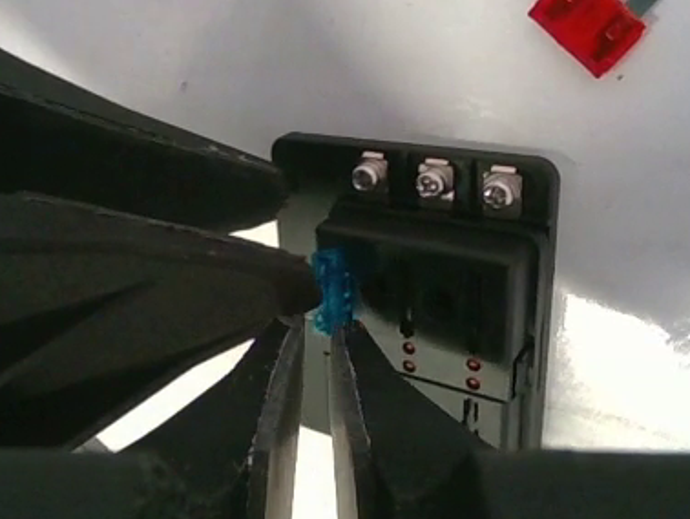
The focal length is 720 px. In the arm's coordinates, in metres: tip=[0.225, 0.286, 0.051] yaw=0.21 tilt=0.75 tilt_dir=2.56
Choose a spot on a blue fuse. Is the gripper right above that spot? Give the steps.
Blue fuse: at (333, 273)
Spot straight below the gripper: (327, 314)
Offset right in the image: about 0.000 m
Offset up in the image: about 0.009 m
Image right, in the arm's axes = (cos(yaw), sin(yaw)) = (cos(0.21), sin(0.21)) = (0.978, 0.208)
Image up, in the arm's axes = (-sin(yaw), cos(yaw)) = (-0.208, 0.978)
Move = offset right * image right + offset up * image up = 0.000 * (0.978, 0.208) + 0.009 * (-0.208, 0.978) = (-0.002, 0.009) m
New position = tip + move = (0.225, 0.286) + (-0.002, 0.009) = (0.223, 0.295) m
Length of the move = sqrt((-0.002)^2 + 0.009^2) = 0.009 m
Lined up (within 0.02 m)? 0.009 < 0.02, so yes
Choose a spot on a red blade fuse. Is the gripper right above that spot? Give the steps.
Red blade fuse: at (597, 22)
Spot straight below the gripper: (327, 314)
Offset right in the image: about 0.043 m
Offset up in the image: about 0.061 m
Image right, in the arm's axes = (cos(yaw), sin(yaw)) = (cos(0.21), sin(0.21)) = (0.978, 0.208)
Image up, in the arm's axes = (-sin(yaw), cos(yaw)) = (-0.208, 0.978)
Move = offset right * image right + offset up * image up = 0.043 * (0.978, 0.208) + 0.061 * (-0.208, 0.978) = (0.029, 0.069) m
New position = tip + move = (0.225, 0.286) + (0.029, 0.069) = (0.254, 0.355) m
Length of the move = sqrt(0.029^2 + 0.069^2) = 0.075 m
Lined up (within 0.02 m)? 0.075 >= 0.02, so no
